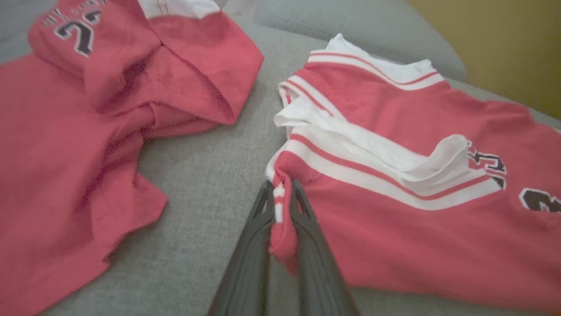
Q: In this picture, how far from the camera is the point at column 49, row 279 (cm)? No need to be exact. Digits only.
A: 9
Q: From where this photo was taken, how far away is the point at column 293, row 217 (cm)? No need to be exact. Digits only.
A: 8
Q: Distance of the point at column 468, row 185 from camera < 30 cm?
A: yep
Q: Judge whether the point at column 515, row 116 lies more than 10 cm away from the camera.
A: yep
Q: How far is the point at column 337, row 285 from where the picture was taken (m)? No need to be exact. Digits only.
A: 0.06
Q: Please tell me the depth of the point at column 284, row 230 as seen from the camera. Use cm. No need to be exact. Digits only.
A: 8
